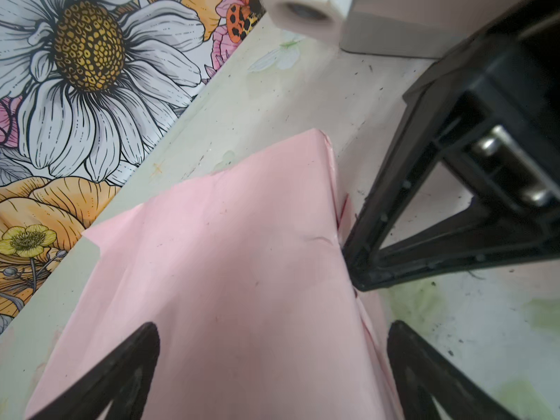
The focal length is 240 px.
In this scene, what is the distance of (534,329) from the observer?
12.0 centimetres

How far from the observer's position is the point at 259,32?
1.244ft

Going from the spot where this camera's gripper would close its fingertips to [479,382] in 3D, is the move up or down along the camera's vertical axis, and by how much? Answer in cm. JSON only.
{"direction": "down", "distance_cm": 3.1}

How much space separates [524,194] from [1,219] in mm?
542

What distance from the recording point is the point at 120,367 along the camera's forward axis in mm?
73

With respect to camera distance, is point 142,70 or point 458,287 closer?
point 458,287

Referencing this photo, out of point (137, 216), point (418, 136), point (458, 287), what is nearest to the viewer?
point (418, 136)

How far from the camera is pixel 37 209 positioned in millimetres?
352

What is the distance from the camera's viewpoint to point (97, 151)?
0.365 meters

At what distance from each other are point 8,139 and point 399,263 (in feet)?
1.520

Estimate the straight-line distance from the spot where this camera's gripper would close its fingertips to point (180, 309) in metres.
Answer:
0.056

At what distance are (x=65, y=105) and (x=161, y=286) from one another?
1.127ft

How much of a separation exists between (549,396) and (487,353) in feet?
0.073

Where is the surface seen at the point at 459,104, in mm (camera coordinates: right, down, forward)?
(52, -29, 70)

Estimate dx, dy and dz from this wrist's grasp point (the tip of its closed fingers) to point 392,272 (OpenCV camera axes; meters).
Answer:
(0.050, -0.023, 0.006)

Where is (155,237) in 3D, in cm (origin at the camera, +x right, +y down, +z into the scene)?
(-8.3, 1.7, 15.6)

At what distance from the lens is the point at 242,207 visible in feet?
0.439

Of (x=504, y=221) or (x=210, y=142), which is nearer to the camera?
(x=504, y=221)

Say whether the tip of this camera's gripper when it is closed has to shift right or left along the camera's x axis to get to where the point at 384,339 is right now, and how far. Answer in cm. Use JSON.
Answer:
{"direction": "right", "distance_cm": 6.5}

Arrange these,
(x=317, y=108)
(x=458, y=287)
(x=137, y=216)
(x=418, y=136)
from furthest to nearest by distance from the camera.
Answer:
(x=317, y=108) > (x=137, y=216) > (x=458, y=287) > (x=418, y=136)

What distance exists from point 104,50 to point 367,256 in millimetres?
422

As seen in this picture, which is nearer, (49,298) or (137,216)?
(137,216)

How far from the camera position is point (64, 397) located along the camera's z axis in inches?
2.42

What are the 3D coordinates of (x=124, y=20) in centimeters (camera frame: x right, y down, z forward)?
(-21.7, -24.8, 31.7)

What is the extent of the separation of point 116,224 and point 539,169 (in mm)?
235

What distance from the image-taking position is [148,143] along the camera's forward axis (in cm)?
41.1

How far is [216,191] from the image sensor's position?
149 mm
